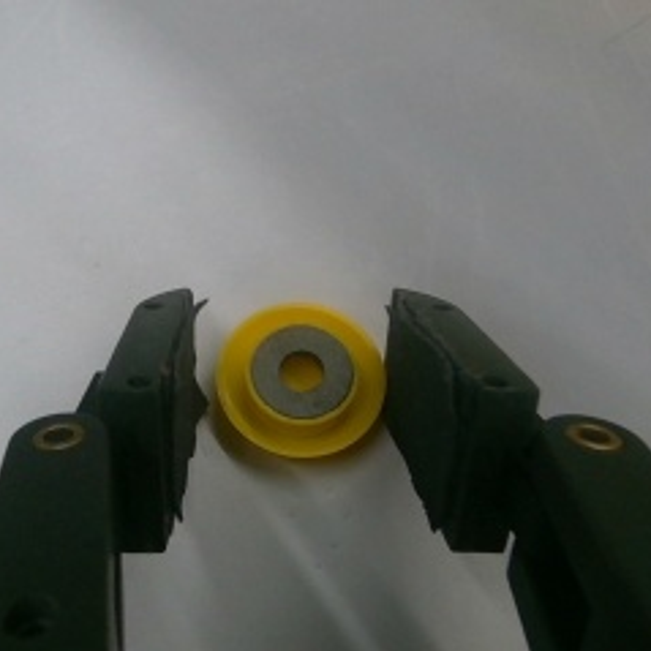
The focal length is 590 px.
- To pick up the small yellow wheel, how wide is it across? Answer in meters.
- 0.027 meters
- camera to the small yellow wheel distance pls
Answer in meters.
- 0.105 meters
